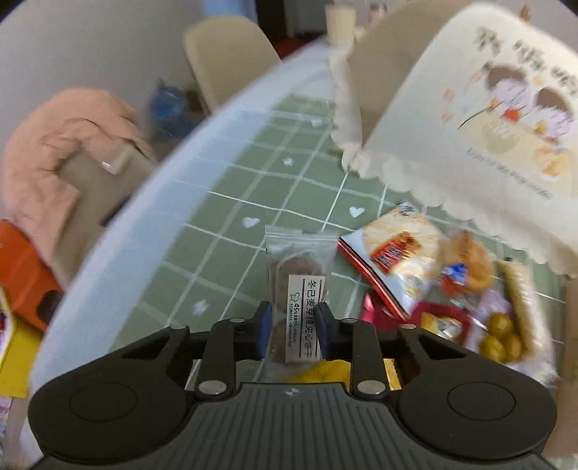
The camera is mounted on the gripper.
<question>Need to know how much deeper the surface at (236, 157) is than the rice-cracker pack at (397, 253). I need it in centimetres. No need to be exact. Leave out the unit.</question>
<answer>12</answer>
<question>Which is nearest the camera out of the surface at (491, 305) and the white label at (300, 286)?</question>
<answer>white label at (300, 286)</answer>
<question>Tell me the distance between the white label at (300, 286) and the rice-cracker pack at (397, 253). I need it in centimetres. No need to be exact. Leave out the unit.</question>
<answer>12</answer>
